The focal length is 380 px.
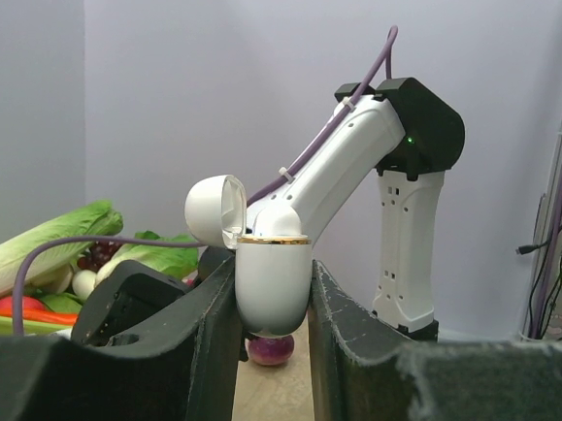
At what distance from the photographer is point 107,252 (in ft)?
2.41

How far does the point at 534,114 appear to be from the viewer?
0.66 m

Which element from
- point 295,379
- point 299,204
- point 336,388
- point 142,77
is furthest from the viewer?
point 142,77

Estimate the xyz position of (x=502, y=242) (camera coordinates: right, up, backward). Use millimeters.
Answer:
(428, -61, -709)

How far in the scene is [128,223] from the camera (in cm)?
94.4

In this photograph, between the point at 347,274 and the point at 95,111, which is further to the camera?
the point at 95,111

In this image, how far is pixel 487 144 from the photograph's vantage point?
2.270ft

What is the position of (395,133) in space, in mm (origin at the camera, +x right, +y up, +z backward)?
(113, 76, -369)

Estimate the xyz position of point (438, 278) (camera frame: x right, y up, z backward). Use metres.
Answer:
(0.320, -0.139, -0.755)

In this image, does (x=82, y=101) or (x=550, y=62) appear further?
(x=82, y=101)

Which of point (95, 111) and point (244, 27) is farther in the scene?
point (95, 111)

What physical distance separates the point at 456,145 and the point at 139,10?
0.78 m

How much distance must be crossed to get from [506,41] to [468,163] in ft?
0.74

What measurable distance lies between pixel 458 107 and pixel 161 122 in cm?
63.8

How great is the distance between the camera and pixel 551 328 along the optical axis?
2.293ft

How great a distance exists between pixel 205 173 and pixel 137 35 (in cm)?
35.1

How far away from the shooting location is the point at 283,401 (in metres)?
0.53

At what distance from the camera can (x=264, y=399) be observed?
535mm

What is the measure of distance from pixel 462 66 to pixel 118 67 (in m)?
0.75

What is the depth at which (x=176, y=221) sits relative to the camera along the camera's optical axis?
905 millimetres

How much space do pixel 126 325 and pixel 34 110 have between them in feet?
2.42

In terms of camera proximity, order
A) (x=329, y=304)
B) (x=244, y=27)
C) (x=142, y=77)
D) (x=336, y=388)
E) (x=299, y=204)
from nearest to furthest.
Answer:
1. (x=336, y=388)
2. (x=329, y=304)
3. (x=299, y=204)
4. (x=244, y=27)
5. (x=142, y=77)

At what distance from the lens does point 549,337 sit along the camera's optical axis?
69.8cm
